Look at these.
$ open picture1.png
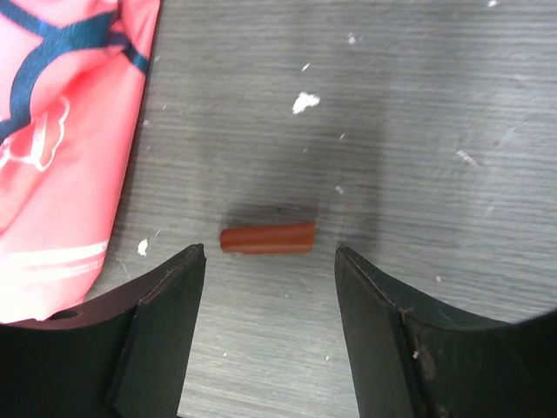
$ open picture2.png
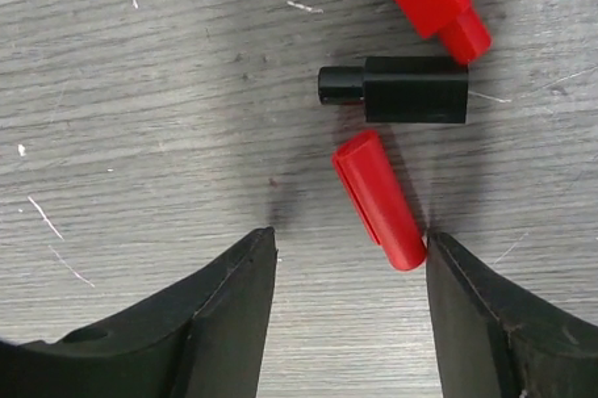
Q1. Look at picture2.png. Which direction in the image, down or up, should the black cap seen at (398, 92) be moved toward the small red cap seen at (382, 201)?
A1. Down.

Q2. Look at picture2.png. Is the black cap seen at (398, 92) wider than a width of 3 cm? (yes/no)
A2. No.

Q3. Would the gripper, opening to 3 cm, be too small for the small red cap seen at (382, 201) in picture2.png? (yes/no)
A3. No.

